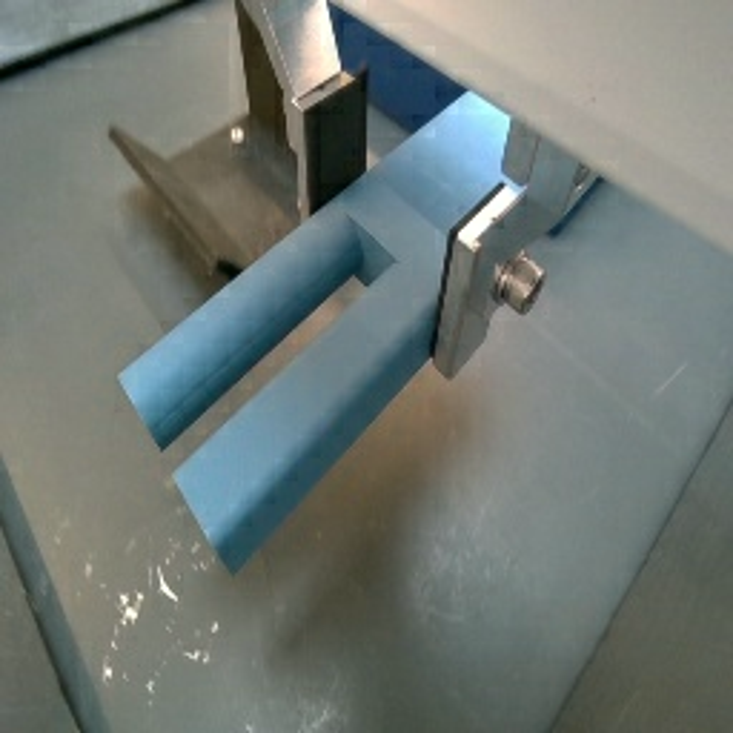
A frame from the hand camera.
For this image, is pixel [310, 428] less than 7 centimetres away from the camera? Answer yes or no. -> No.
For this image, is pixel [642, 528] less than 10 centimetres away from the camera? Answer yes or no. -> No.
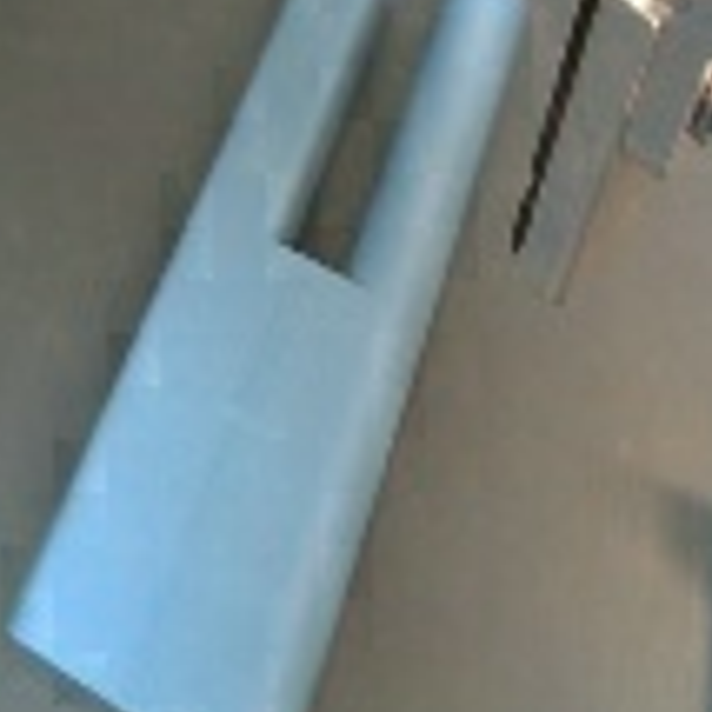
For this image, is pixel [256, 182] less than 50 centimetres away from the camera? Answer yes or no. -> Yes.
For this image, is pixel [76, 548] less than 11 centimetres away from the camera? Answer yes or no. -> No.
